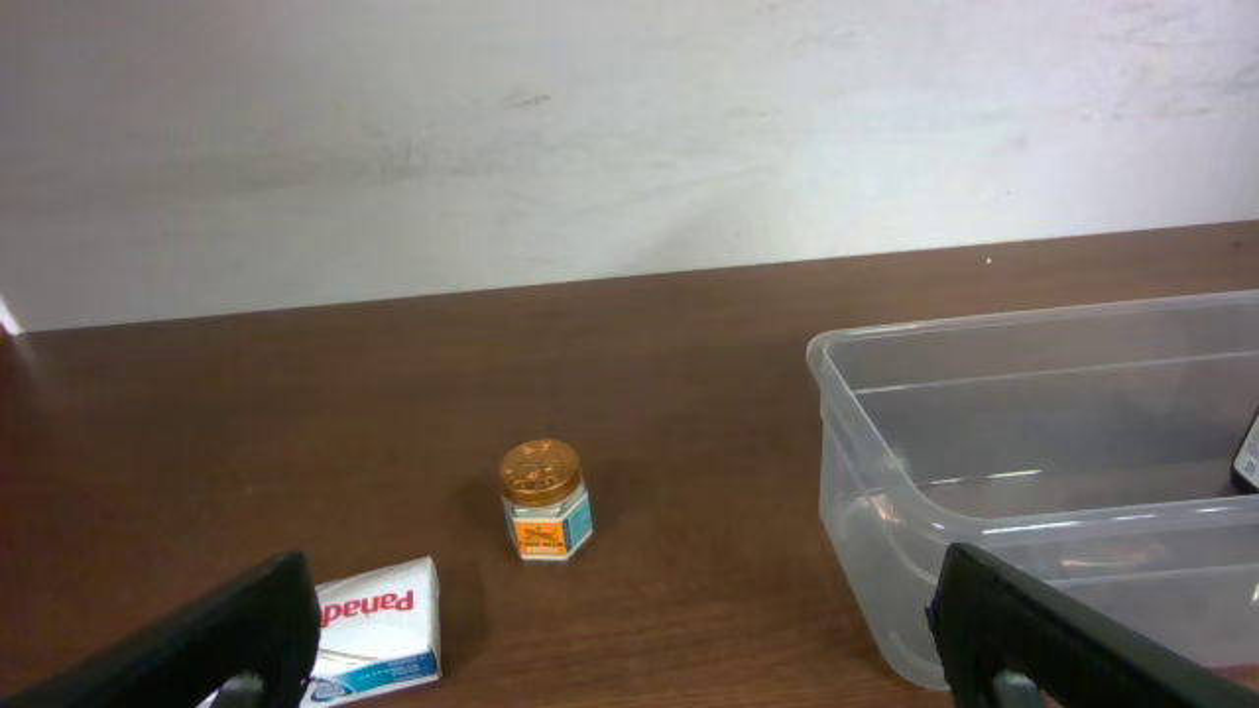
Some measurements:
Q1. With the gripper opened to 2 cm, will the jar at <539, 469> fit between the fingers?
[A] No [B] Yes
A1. A

